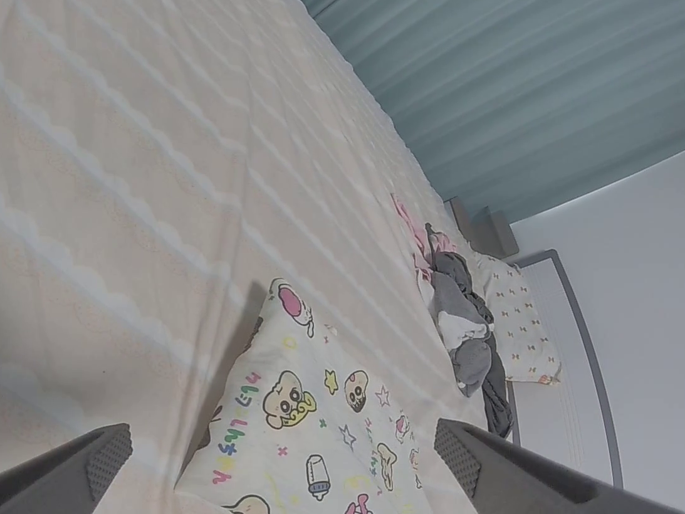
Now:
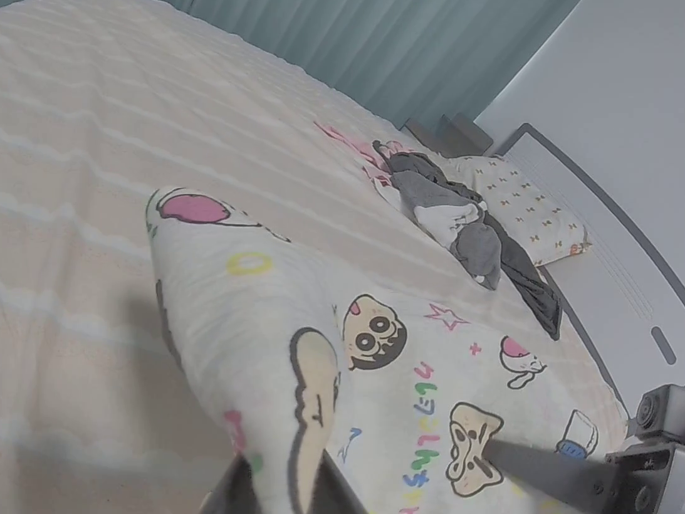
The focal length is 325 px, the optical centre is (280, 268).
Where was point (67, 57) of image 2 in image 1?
[224, 55]
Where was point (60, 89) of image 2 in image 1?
[218, 101]
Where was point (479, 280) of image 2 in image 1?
[460, 386]
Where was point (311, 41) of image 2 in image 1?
[409, 95]
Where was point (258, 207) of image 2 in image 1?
[341, 289]
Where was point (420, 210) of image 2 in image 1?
[444, 315]
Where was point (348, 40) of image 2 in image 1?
[440, 109]
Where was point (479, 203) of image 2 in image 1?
[489, 324]
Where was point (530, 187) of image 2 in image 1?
[531, 309]
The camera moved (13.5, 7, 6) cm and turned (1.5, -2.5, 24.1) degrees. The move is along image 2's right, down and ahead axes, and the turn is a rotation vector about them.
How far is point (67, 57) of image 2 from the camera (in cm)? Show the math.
Match in image 1: (224, 55)
Lens distortion: too large to triangulate
Depth ~ 38.0 cm
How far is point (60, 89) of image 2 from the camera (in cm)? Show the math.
Match in image 1: (218, 101)
Lens distortion: too large to triangulate
Depth ~ 32.3 cm
